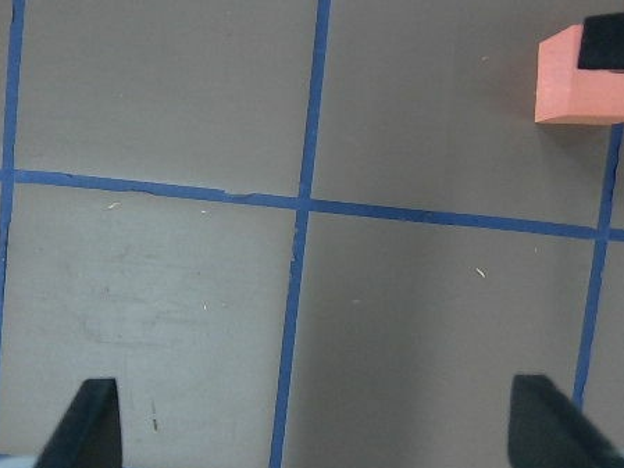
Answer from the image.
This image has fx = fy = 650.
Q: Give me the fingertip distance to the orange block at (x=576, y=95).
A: approx. 0.38 meters
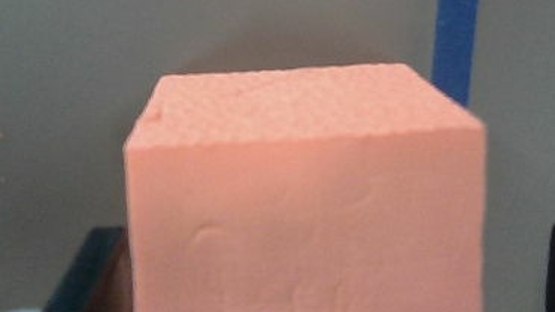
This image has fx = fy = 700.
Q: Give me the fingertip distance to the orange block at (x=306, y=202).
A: approx. 0.05 meters
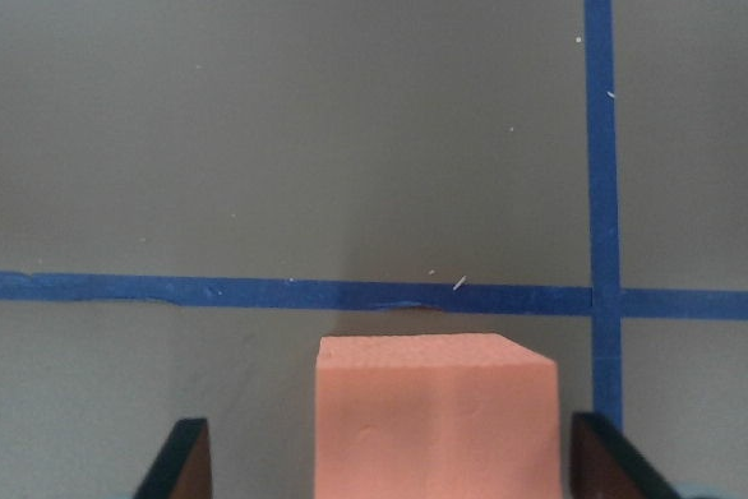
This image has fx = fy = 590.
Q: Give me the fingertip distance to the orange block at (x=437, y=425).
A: approx. 0.03 meters
